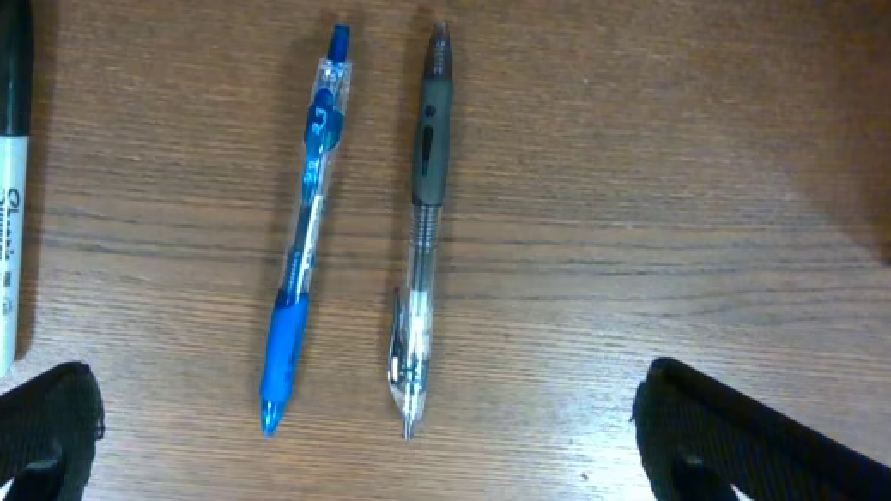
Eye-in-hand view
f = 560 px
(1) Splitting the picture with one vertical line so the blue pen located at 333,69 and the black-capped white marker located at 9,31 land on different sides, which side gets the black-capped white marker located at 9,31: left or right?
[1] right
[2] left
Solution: [2] left
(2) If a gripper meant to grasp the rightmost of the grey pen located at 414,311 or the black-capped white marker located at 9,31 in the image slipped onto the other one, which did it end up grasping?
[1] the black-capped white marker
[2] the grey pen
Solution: [1] the black-capped white marker
